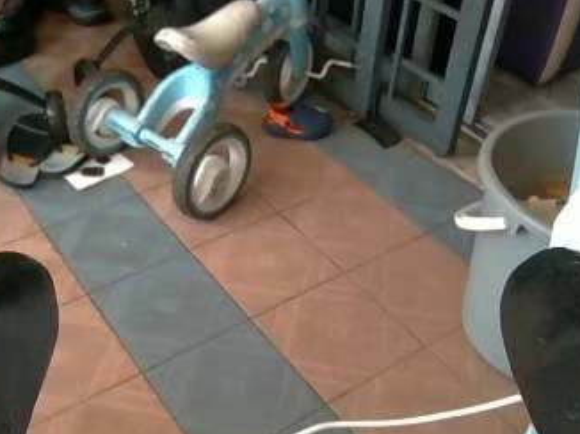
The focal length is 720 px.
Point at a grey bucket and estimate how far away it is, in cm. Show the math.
Position in the image: (531, 150)
Endpoints: (469, 336), (539, 112)
Apparent span = sqrt((539 - 469)^2 + (336 - 112)^2) = 235 px
Physical span ≈ 33.6 cm
Distance from the camera = focal length * physical span / apparent span = 720 * 33.6 / 235 = 102.9 cm
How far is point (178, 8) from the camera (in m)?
1.374
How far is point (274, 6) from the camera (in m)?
1.333
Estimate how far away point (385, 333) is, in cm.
108.2
